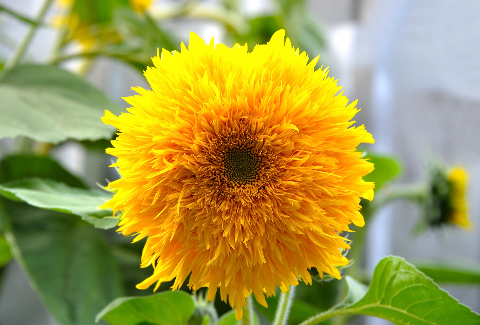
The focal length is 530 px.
What's the range from the camera to the sunflower center disc? Use cm. Round it.
26 centimetres
Depth reading at the fluffy sunflower bloom near (239,169)? Use cm. Round it.
26 centimetres
Quick one: depth of the surface at (227,171)? Use cm. Round it.
26 centimetres
The surface at (286,201): less than 20 centimetres from camera?
Nope
Say the depth of the surface at (295,204). Use cm. Round it.
25 centimetres
